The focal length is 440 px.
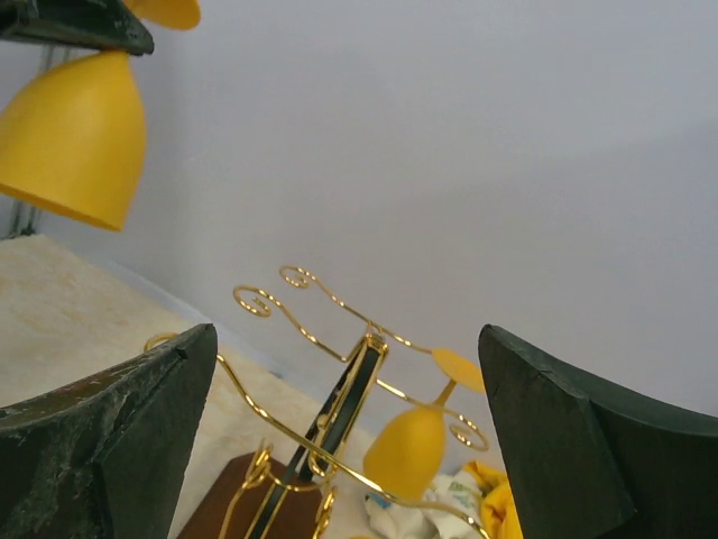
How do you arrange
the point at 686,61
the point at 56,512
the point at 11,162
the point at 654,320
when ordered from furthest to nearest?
1. the point at 654,320
2. the point at 686,61
3. the point at 11,162
4. the point at 56,512

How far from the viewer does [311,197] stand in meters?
0.694

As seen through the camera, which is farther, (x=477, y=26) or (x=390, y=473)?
(x=477, y=26)

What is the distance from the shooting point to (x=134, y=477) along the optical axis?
93 millimetres

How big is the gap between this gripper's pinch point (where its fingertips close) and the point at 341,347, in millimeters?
607

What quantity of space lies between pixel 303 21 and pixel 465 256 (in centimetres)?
41.5

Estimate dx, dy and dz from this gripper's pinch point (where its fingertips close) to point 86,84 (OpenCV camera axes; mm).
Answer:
(-161, -134, 115)

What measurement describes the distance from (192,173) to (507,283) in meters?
0.538

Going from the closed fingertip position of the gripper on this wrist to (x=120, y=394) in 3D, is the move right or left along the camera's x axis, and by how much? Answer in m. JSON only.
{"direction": "left", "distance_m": 0.045}

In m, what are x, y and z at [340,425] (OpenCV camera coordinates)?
(-0.012, 0.102, 0.295)

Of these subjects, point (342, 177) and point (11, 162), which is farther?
point (342, 177)

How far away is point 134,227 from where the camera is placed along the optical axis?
30.94 inches

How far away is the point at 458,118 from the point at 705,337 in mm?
461

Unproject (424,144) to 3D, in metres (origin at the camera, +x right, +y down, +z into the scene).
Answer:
(0.095, -0.185, 0.632)

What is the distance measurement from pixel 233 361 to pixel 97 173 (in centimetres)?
51.8

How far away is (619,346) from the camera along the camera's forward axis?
0.638m

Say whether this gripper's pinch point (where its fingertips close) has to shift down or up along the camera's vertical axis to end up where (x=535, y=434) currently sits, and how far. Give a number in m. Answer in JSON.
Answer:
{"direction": "down", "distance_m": 0.018}

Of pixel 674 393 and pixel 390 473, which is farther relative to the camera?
pixel 674 393

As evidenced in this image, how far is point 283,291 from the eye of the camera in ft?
2.451

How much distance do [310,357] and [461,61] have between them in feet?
1.698

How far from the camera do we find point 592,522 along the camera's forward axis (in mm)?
80

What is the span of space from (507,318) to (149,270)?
62.7 cm

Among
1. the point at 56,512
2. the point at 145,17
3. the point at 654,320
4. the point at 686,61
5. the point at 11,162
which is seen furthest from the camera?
the point at 654,320

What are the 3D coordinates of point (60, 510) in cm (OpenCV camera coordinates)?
(-4.8, 3.8, 7.0)

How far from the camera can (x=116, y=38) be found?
282mm

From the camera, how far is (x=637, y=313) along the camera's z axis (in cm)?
62.0

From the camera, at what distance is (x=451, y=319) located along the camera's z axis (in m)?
0.689
